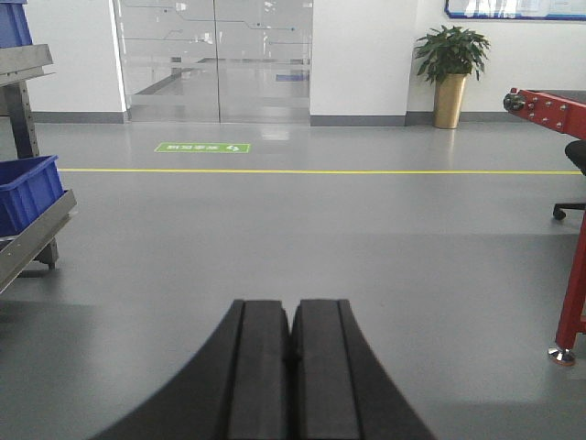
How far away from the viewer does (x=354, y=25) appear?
13.322 ft

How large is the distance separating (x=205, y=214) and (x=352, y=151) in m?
1.554

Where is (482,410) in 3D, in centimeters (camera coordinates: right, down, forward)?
(54.9, 58.3, 126.4)

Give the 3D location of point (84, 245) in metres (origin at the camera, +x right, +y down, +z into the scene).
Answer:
(-0.914, 0.210, 2.094)

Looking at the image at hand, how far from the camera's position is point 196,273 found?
187.8 cm

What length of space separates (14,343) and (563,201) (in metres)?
2.795

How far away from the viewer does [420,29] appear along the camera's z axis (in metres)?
4.235

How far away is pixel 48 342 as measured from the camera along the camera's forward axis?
1492 millimetres

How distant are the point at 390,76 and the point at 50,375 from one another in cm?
371.8

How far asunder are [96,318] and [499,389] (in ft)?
4.347

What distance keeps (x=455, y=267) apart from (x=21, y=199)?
1.674m

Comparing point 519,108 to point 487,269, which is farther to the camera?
point 487,269

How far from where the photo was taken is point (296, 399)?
0.089 m

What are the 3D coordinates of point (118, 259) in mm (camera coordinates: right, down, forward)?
(-717, 262, 1978)

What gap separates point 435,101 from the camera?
4.343m

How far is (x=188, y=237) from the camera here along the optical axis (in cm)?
217.0

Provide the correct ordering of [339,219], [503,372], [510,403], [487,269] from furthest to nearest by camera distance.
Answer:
1. [339,219]
2. [487,269]
3. [503,372]
4. [510,403]

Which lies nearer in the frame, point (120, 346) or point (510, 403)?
point (510, 403)

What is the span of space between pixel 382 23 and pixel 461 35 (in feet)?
2.274

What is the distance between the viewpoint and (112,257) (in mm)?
1995

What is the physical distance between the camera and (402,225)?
90.96 inches

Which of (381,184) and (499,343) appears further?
(381,184)

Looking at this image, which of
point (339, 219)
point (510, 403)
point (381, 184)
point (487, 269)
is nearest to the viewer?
point (510, 403)
